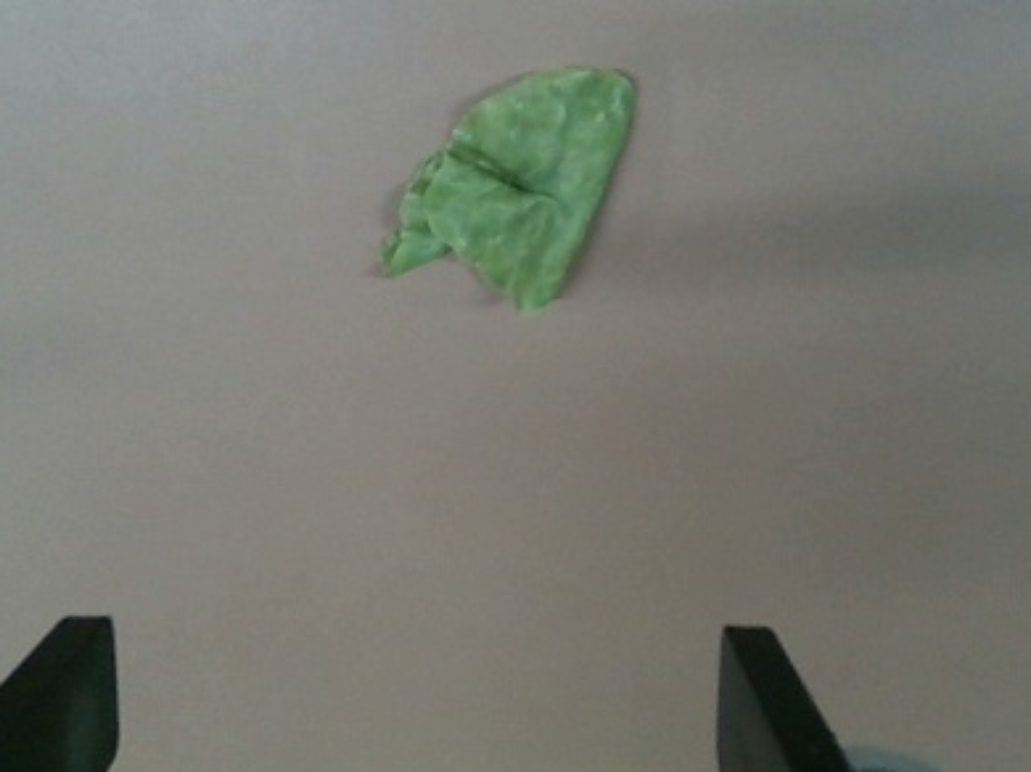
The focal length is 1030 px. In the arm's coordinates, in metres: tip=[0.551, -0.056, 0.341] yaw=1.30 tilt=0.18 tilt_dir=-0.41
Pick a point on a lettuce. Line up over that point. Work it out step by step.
Lettuce: pixel (516, 191)
Spot straight below the gripper: (478, 235)
Gap right in the picture ≈ 0.018 m
Gap up in the picture ≈ 0.021 m
Picture right, in the arm's axes = (cos(yaw), sin(yaw)) = (cos(1.30), sin(1.30)) = (0.267, 0.964)
Picture up, in the arm's axes = (-sin(yaw), cos(yaw)) = (-0.964, 0.267)
Move = gap right × picture right + gap up × picture up = 0.018 × (0.267, 0.964) + 0.021 × (-0.964, 0.267) = (-0.015, 0.023) m
Goal = tip + move = (0.551, -0.056) + (-0.015, 0.023) = (0.536, -0.033) m
Distance to move = √((-0.015)² + 0.023²) = 0.027 m
Lined up before the move (within 0.02 m)? 0.027 ≥ 0.02, so no
